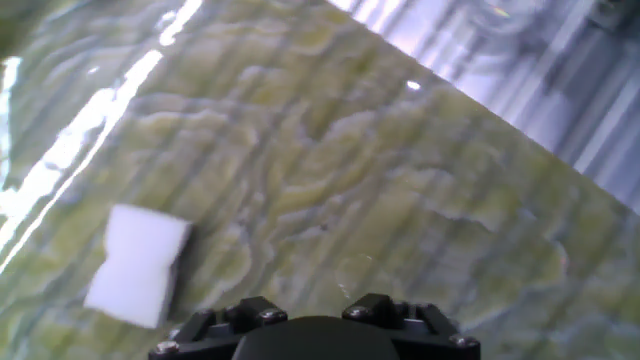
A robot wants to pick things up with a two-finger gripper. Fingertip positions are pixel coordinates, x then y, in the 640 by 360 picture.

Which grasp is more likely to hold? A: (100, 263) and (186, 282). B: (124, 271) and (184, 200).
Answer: A

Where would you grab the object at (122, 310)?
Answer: [[104, 250], [189, 276]]

